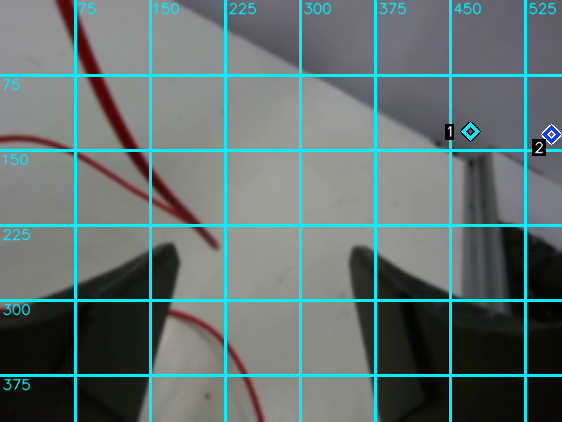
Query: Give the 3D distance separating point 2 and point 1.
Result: 0.110m
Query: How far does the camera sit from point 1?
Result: Looks like 0.547m.
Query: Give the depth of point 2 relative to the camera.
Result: Close to 0.512m.
